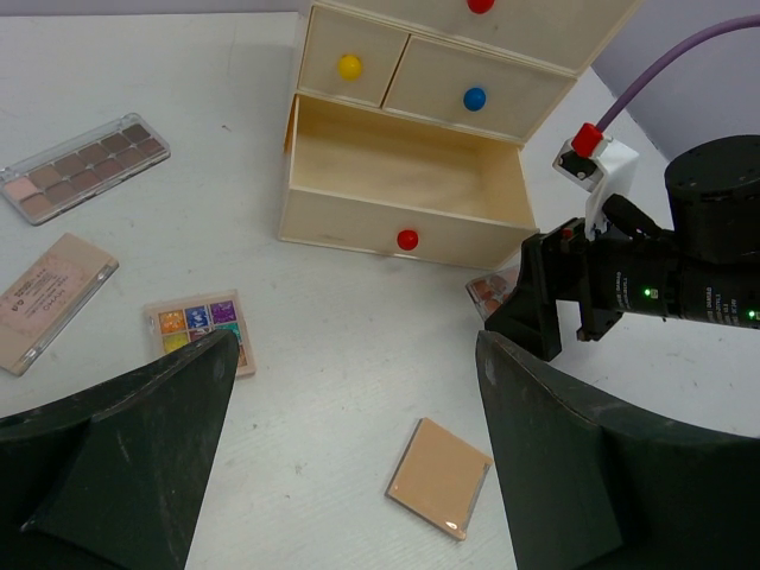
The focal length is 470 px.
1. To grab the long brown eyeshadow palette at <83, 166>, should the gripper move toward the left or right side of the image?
left
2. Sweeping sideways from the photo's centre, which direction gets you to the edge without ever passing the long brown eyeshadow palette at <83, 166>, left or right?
right
